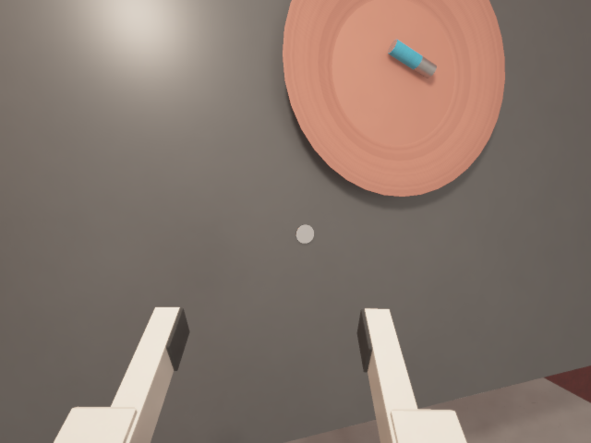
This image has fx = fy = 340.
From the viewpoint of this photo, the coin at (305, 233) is 12.8in away.
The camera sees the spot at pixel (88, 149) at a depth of 10.5in.
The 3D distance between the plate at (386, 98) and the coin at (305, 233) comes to 6.2in.
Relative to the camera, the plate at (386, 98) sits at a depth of 13.2in.
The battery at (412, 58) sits 12.8in from the camera.
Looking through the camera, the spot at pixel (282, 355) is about 13.1in away.
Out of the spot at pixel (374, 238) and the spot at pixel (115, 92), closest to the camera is the spot at pixel (115, 92).
